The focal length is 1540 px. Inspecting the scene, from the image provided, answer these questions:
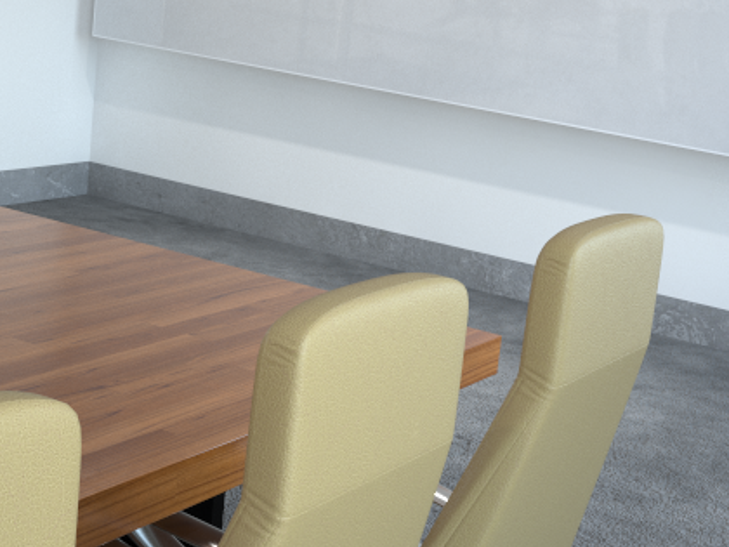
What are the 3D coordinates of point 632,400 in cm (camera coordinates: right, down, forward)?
(114, 54, 648)

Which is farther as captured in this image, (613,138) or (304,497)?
(613,138)

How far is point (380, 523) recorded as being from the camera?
2.18m

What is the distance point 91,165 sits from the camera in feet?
31.0

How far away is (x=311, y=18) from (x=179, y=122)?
1.25 meters

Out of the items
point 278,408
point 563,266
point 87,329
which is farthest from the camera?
point 87,329

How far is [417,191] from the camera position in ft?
27.1

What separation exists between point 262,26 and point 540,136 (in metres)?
1.67

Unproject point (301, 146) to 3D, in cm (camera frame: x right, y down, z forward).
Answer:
(-35, -71, 863)

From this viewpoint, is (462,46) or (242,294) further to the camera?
(462,46)

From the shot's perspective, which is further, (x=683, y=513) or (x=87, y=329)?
(x=683, y=513)

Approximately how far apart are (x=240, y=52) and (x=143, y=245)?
14.0ft

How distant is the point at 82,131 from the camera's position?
30.7 feet

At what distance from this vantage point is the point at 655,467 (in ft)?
18.6

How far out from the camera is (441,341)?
7.12 feet

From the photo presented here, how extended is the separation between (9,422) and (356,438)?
0.64 m

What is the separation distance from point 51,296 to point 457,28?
437cm

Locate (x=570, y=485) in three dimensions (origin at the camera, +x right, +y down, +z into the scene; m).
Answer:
(0.39, 0.40, 2.92)

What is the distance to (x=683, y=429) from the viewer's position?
20.2 feet

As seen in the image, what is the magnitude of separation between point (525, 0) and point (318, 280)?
177 centimetres

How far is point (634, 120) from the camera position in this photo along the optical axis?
7315 mm

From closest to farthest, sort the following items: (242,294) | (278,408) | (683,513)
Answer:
(278,408) < (242,294) < (683,513)

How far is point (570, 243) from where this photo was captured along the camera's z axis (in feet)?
8.39
